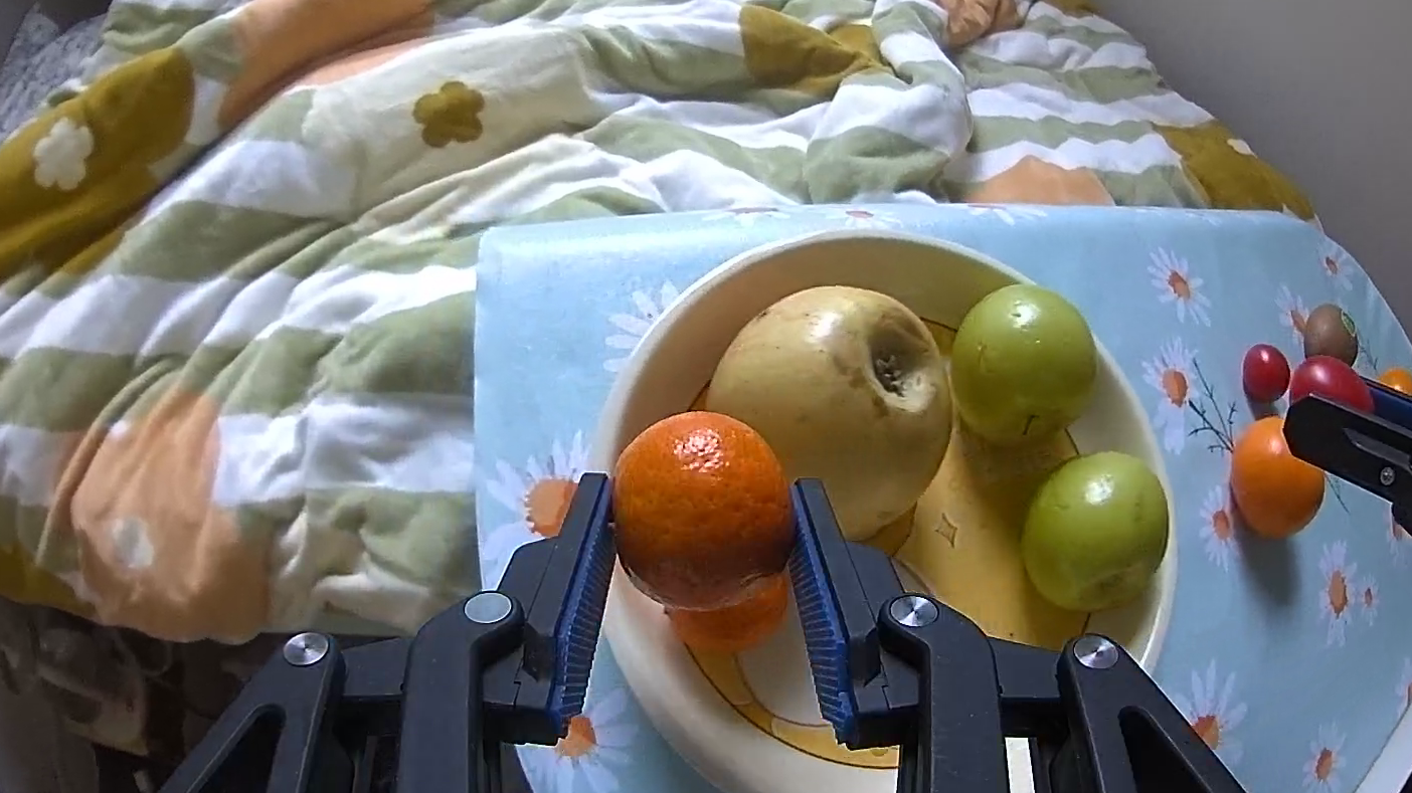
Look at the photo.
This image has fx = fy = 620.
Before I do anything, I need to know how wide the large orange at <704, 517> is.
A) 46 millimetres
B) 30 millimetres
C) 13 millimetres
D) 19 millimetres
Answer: B)
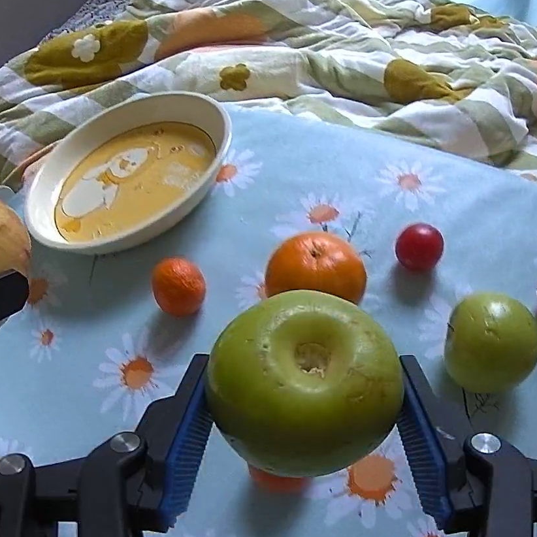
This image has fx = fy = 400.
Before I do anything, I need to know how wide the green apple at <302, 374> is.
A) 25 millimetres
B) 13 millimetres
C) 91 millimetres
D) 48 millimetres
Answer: D)
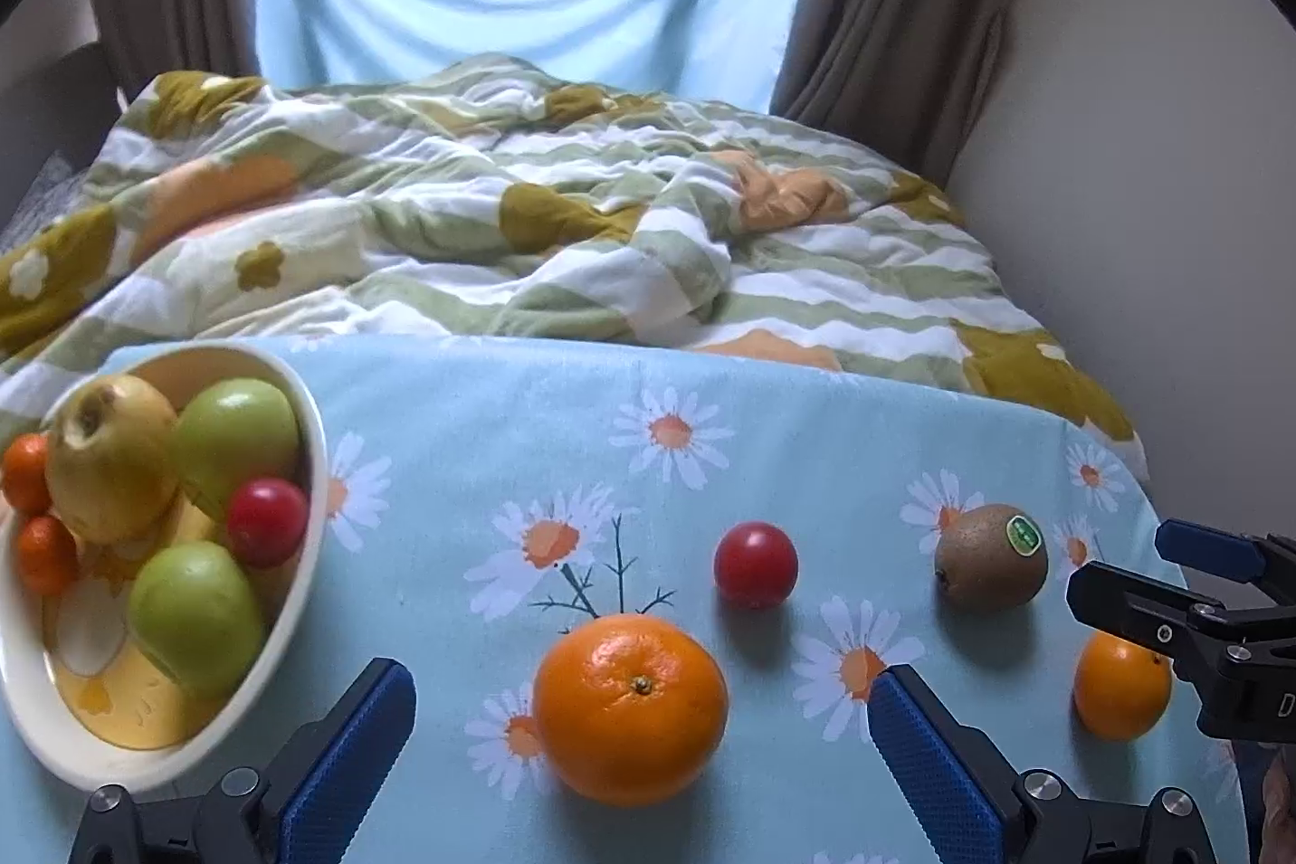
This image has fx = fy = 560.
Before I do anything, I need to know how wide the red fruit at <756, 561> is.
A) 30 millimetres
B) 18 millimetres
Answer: A)
